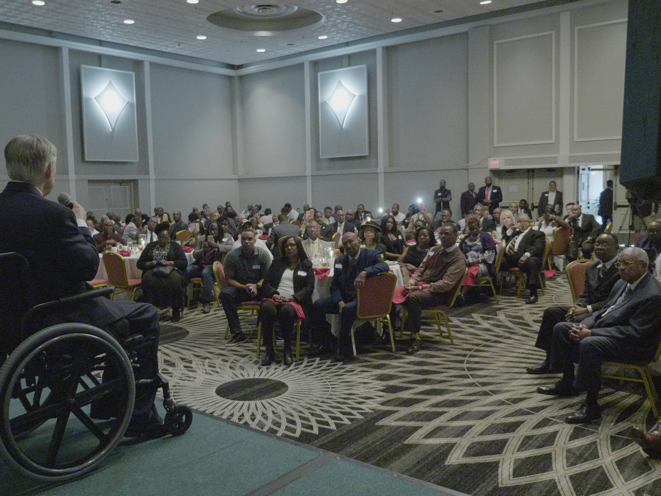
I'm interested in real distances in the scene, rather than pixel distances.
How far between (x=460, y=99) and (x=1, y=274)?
14.9m

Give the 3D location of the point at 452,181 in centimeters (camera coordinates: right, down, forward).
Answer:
(323, -177, 1623)

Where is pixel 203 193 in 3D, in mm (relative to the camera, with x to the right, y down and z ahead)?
(-4116, -1782, 19223)

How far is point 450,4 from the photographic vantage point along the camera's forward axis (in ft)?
46.1

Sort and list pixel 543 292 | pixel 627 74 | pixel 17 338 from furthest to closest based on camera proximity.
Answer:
pixel 543 292
pixel 17 338
pixel 627 74

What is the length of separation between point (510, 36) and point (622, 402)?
12598mm

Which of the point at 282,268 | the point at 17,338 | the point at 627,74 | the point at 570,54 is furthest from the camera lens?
the point at 570,54

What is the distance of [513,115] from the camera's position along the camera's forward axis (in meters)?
15.1

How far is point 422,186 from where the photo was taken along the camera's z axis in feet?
54.9

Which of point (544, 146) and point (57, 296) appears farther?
point (544, 146)

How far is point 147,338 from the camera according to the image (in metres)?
2.88

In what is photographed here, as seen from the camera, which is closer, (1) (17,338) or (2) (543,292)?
(1) (17,338)

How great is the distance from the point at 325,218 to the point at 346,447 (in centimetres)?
1154

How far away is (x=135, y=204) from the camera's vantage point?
17356 millimetres

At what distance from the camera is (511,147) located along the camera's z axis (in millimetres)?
15206

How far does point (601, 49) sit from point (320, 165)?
8.21 metres

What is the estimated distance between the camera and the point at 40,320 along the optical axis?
7.98 feet

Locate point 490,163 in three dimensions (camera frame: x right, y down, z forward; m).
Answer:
(4.05, -2.14, 15.51)

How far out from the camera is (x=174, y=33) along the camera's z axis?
15553 millimetres

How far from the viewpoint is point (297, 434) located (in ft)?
12.2

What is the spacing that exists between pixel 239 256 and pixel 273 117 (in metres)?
13.6

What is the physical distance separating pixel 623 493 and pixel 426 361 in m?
2.56

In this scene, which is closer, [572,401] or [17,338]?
[17,338]
